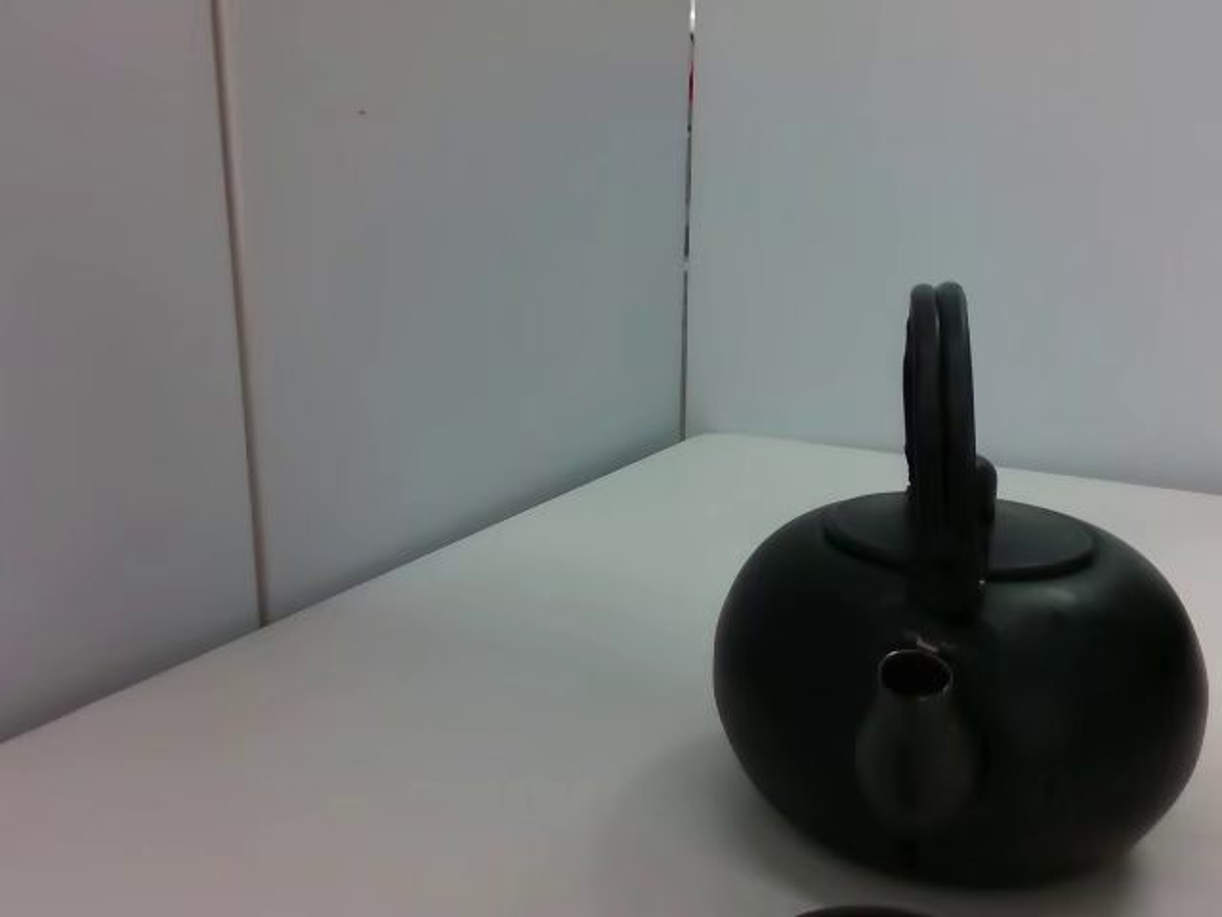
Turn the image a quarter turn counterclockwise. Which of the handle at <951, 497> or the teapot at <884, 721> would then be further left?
the handle
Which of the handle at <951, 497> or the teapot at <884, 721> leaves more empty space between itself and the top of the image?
the teapot
